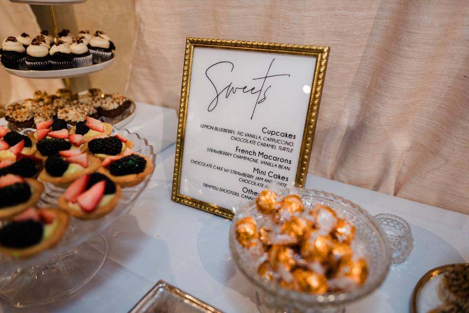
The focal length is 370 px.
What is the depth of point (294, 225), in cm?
36.4
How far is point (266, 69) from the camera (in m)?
0.463
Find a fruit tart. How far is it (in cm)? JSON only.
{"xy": [90, 196], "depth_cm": 36.5}
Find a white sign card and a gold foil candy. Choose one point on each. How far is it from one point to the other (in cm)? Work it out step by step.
White sign card: at (244, 120), depth ≈ 48.4 cm
Gold foil candy: at (309, 281), depth ≈ 32.3 cm
Difference in the image plane ≈ 16.5 cm
Depth difference = 48.4 - 32.3 = 16.1 cm
Distance = √(difference in the image plane² + depth difference²) = √(16.5² + 16.1²) = 23.1 cm
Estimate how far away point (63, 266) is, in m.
0.457
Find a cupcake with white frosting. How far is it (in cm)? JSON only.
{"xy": [37, 56], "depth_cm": 63.8}
